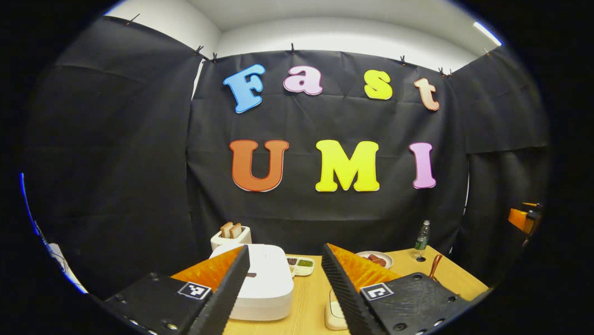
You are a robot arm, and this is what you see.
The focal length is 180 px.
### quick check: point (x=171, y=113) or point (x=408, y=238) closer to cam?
point (x=171, y=113)

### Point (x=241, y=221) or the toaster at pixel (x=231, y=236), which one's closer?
the toaster at pixel (x=231, y=236)

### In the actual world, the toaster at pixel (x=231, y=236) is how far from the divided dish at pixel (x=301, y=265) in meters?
0.341 m

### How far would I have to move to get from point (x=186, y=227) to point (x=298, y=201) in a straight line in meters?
0.680 m

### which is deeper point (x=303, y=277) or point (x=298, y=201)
point (x=298, y=201)

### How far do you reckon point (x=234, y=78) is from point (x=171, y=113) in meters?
0.490 m

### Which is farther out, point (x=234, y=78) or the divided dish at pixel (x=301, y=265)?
point (x=234, y=78)

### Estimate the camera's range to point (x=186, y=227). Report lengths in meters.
0.824 m

